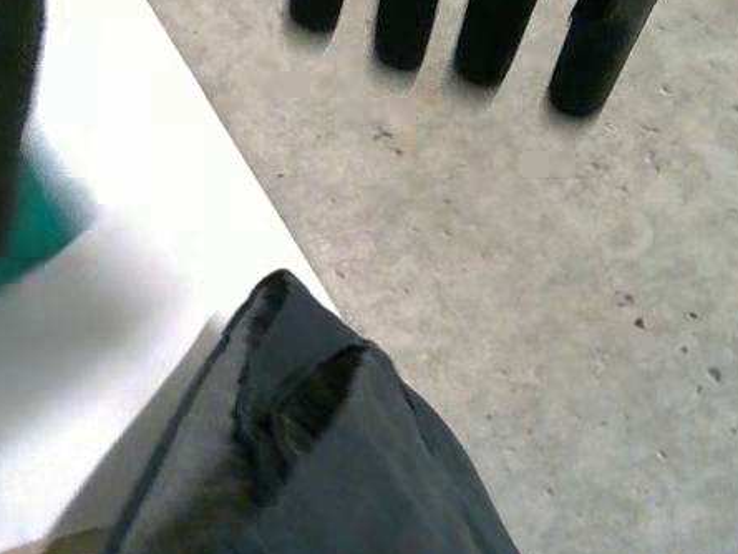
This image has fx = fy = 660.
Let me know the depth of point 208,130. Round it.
47 centimeters
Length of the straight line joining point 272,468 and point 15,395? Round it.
8 centimeters
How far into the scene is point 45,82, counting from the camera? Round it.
29 centimeters
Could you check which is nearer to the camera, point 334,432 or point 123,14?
point 334,432
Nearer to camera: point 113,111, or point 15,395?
point 15,395
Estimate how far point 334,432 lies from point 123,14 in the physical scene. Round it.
40 centimeters
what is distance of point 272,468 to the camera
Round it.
17 centimeters
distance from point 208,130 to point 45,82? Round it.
18 centimeters
